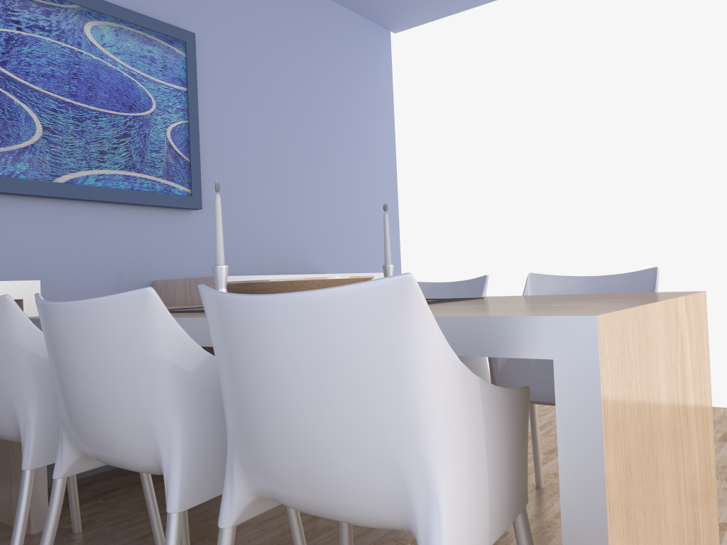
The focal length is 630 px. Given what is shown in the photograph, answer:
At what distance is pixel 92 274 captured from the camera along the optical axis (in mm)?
2781

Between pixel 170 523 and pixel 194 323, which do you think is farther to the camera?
pixel 194 323

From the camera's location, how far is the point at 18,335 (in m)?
1.54

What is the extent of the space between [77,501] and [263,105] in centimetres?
239

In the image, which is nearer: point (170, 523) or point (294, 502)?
point (294, 502)

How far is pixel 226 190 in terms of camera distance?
11.2 feet

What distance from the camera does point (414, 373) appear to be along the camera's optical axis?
2.80 feet

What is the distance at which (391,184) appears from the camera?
472 cm

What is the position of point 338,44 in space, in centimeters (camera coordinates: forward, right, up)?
(428, -17, 155)

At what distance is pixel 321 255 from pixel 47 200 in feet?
5.78

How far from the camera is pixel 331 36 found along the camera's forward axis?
13.9 ft

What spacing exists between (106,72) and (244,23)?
1055 millimetres

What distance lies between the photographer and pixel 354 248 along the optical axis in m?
4.32

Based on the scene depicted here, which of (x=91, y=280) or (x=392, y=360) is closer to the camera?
(x=392, y=360)

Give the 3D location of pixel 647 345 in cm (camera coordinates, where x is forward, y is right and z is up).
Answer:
(116, 52, -13)

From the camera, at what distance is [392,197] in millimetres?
4731

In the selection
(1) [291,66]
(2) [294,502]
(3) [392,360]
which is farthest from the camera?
(1) [291,66]

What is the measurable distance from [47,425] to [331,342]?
106 centimetres

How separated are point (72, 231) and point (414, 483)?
232cm

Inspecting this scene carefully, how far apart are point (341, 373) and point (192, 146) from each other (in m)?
2.56

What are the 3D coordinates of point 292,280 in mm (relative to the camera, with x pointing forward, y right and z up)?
(1720, -195, -22)

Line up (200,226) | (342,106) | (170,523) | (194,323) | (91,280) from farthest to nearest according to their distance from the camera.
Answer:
(342,106) > (200,226) > (91,280) > (194,323) > (170,523)

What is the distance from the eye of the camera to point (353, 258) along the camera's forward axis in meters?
4.31
